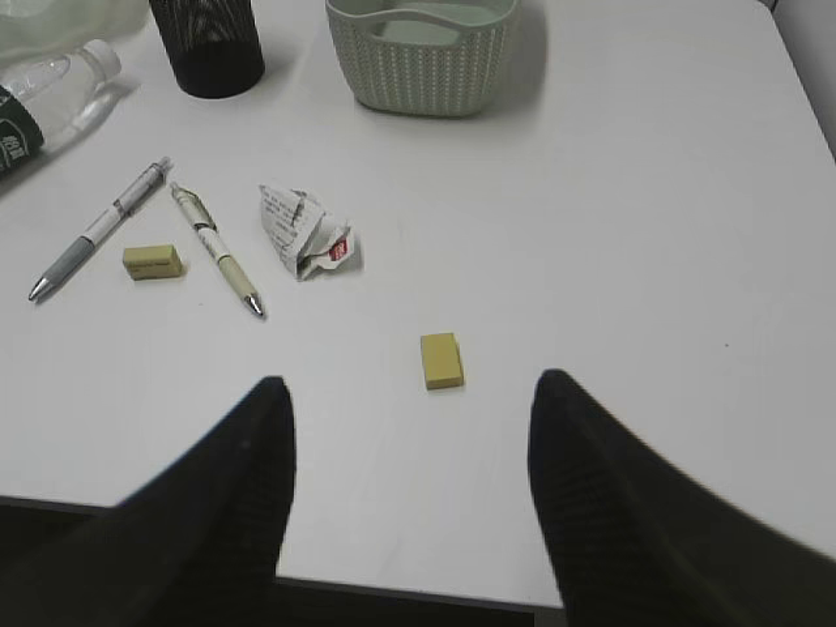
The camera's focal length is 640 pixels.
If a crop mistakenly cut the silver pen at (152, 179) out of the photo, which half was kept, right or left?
right
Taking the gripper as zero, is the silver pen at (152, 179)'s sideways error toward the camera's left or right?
left
